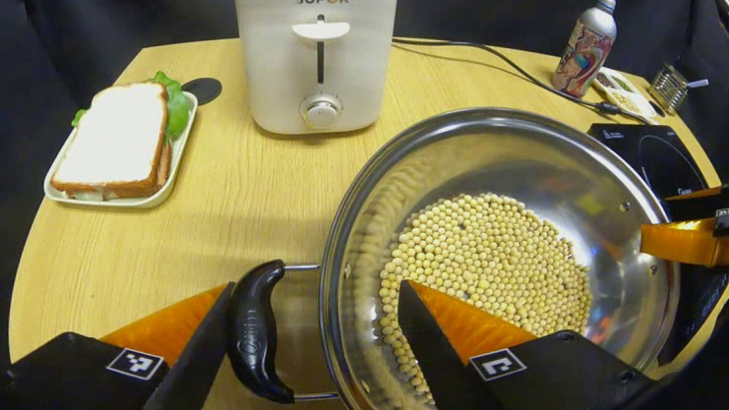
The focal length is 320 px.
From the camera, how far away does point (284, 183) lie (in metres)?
0.223

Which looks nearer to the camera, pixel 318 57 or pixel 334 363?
pixel 334 363

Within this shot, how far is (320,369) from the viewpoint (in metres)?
0.158

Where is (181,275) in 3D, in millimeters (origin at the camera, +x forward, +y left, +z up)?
(172, 113, -55)

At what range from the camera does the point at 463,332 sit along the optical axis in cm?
10.6

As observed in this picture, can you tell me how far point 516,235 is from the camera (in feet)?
0.713

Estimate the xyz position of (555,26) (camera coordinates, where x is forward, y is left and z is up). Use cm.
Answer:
(48.2, -43.3, 40.6)

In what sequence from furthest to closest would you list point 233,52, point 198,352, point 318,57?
point 233,52 > point 318,57 > point 198,352

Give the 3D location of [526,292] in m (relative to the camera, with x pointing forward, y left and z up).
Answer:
(0.193, -0.114, -0.073)

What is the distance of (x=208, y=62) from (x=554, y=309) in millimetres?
435

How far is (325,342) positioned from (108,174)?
185 millimetres

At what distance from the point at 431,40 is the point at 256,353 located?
18.29 inches

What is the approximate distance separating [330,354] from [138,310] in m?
0.135

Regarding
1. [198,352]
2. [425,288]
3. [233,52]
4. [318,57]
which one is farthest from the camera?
[233,52]

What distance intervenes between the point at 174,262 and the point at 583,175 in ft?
0.978

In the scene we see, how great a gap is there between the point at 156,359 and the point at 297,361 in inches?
4.12

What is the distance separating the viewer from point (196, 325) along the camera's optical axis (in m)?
0.100

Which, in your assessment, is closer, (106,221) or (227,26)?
(106,221)

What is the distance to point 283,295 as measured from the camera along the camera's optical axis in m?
0.180

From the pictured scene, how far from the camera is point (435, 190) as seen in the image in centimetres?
21.7

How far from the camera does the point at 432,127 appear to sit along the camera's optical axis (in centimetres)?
18.3

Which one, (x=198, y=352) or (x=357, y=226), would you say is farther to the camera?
(x=357, y=226)

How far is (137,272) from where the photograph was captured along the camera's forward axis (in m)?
0.164
